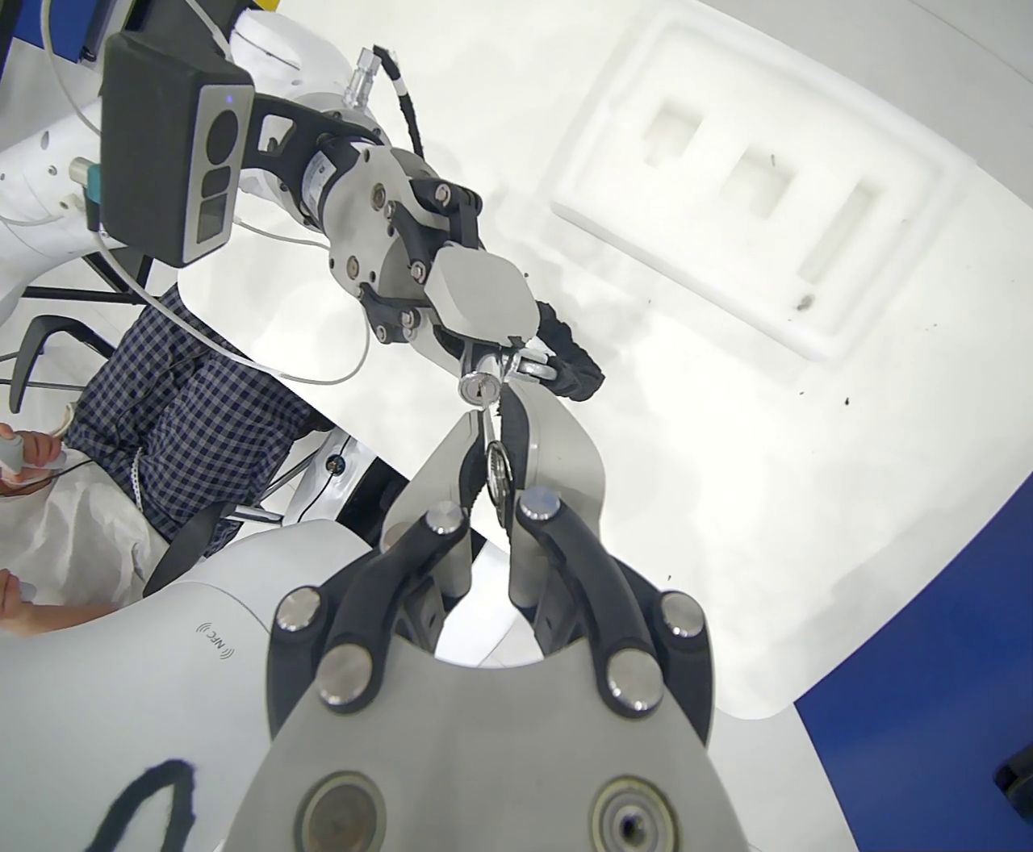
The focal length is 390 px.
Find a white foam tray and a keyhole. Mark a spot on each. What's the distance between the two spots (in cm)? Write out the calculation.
White foam tray: pixel (709, 248), depth ≈ 34.7 cm
Keyhole: pixel (477, 389), depth ≈ 15.9 cm
Gap in the image plane ≈ 24.7 cm
Depth gap = 34.7 - 15.9 = 18.8 cm
Total distance = √(gap in the image plane² + depth gap²) = √(24.7² + 18.8²) = 31.0 cm
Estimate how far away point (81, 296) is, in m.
0.75
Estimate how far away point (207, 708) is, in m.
0.27
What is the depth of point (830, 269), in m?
0.32
